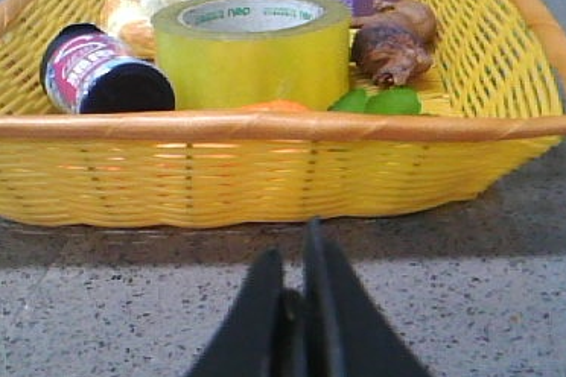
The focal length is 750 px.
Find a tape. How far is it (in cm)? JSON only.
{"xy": [235, 49], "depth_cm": 37.0}
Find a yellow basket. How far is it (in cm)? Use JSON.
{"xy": [69, 177], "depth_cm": 28.2}
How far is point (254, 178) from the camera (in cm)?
28.0
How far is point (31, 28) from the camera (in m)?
0.451
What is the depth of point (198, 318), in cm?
26.5
